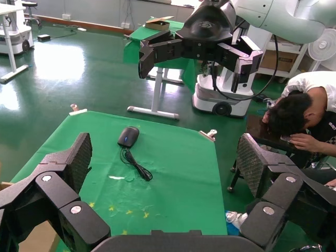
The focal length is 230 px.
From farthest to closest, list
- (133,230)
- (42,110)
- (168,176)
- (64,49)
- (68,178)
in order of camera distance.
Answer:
(64,49)
(42,110)
(168,176)
(133,230)
(68,178)

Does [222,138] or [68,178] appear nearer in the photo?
[68,178]

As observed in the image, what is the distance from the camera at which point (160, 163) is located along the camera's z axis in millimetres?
781

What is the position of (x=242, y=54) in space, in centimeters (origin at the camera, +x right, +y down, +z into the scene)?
(9.0, -8.7, 28.4)

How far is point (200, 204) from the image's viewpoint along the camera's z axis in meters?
0.658

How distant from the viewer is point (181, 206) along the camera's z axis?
25.27 inches

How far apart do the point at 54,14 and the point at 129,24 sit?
1.562m

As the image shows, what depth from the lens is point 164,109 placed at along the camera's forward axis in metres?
2.568

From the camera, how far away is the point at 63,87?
255.2 centimetres

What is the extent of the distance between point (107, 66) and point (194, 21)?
311.2cm

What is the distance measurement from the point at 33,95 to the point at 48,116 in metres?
0.479

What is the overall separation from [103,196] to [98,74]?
262.9 centimetres

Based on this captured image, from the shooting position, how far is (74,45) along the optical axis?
390.5cm

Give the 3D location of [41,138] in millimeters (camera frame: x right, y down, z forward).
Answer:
(-1034, 101, 1782)

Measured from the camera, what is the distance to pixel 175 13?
14.053ft

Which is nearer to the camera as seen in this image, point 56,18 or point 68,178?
point 68,178

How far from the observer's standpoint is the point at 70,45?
12.616 feet
